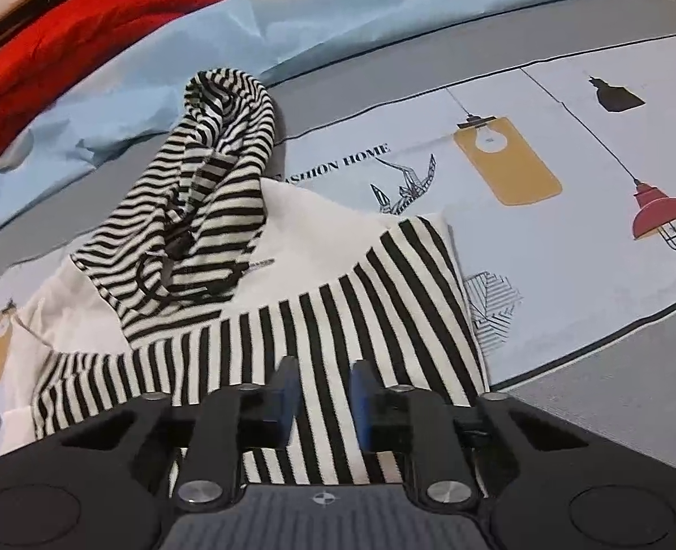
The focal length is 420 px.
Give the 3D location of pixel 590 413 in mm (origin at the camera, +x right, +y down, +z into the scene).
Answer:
(143, 78, 202)

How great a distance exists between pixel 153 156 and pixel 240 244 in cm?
27.1

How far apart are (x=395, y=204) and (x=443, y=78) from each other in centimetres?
19.8

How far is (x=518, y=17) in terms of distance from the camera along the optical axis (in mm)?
477

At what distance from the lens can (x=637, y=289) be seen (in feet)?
0.76

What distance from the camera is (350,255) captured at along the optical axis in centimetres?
30.6

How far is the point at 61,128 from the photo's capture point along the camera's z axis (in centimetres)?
56.7

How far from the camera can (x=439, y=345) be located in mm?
242

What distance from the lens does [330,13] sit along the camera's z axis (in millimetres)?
527

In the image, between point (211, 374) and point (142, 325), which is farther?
point (142, 325)

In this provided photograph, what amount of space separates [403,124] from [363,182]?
0.09 meters

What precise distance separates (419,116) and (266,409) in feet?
1.21

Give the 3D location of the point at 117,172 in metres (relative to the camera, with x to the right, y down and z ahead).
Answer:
(-0.311, -0.145, 0.535)

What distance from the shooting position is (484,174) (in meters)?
0.33

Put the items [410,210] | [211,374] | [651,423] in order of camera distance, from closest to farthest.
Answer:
[651,423]
[211,374]
[410,210]

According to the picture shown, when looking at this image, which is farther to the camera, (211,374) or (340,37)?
(340,37)

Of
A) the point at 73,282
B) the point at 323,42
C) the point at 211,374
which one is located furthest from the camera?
the point at 323,42

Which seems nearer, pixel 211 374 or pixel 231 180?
pixel 211 374

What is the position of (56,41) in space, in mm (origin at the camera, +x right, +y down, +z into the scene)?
(-442, -367, 487)

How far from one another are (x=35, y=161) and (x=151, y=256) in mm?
495

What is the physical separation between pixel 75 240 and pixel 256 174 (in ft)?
0.96

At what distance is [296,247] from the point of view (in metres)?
0.34

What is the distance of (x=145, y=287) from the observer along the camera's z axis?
33.5 centimetres
